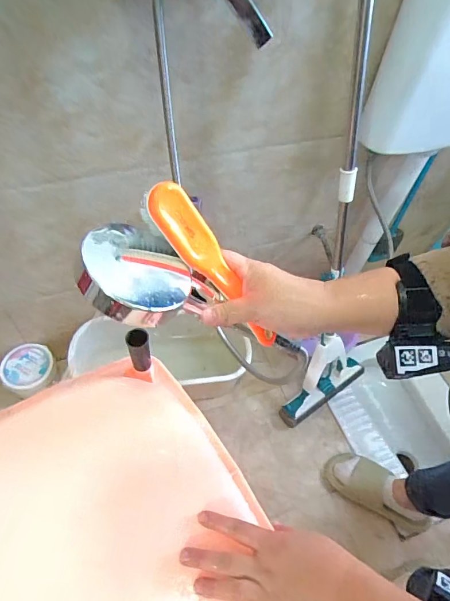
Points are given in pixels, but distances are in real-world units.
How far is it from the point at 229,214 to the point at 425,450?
0.96 meters

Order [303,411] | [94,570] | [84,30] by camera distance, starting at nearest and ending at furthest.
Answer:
[94,570] < [84,30] < [303,411]

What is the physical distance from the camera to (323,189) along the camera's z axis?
3.273ft

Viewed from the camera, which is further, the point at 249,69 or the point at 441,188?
the point at 441,188

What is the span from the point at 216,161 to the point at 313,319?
0.52m

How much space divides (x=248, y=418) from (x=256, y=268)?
0.82 m

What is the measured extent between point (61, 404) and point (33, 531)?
13.4 centimetres

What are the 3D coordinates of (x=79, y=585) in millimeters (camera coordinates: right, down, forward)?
(-151, 295, 412)

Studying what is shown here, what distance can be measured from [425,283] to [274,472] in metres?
0.84

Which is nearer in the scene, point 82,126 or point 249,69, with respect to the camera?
point 82,126

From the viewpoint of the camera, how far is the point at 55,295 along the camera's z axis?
34.31 inches

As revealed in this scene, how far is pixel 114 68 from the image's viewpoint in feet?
1.75

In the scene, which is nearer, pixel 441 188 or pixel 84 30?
pixel 84 30

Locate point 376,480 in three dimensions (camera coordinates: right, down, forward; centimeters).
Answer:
(38.1, 45.1, 100.0)

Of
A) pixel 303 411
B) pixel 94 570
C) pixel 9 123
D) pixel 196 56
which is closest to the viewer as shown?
pixel 94 570

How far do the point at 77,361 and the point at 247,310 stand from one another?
1.515 feet

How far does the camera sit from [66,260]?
809mm

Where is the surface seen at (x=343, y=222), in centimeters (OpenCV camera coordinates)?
(24.1, -15.8, 80.8)

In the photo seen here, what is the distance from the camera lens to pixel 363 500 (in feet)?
3.25

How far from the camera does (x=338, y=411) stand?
1.15m

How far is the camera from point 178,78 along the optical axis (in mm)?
585

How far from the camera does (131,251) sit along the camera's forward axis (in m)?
0.35

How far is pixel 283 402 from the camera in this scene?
111.7 centimetres
